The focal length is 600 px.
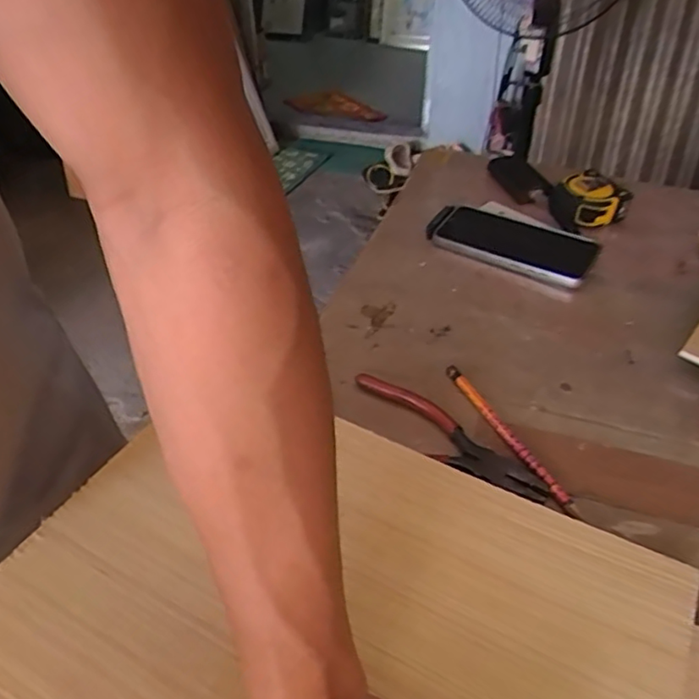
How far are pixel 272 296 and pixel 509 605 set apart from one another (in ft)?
0.800

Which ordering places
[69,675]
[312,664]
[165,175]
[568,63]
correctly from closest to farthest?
[165,175] → [312,664] → [69,675] → [568,63]

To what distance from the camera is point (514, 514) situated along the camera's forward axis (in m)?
0.382

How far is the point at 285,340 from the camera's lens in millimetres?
202

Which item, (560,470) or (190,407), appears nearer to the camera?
(190,407)

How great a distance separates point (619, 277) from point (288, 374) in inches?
19.34

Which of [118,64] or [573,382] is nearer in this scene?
[118,64]

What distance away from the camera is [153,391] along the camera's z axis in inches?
8.63

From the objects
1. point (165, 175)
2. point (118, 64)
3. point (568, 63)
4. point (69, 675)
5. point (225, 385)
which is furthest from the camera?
point (568, 63)

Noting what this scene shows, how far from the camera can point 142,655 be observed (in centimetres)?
31.6

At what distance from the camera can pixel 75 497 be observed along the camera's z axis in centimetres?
38.4

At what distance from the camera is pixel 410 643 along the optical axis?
1.057 feet

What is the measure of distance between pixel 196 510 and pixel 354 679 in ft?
0.359

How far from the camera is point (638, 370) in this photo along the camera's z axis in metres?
0.490

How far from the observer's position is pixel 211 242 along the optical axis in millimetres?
184

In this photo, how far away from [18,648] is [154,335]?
226 mm

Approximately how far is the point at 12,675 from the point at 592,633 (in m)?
0.305

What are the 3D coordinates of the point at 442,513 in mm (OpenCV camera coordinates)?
(59, 104, 382)

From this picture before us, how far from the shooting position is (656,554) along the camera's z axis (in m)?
0.355

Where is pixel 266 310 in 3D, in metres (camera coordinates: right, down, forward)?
(-0.027, -0.013, 0.194)

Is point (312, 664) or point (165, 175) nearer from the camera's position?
point (165, 175)

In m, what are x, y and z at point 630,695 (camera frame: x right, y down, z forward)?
(0.140, 0.172, 0.298)

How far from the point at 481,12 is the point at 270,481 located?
5.258 ft
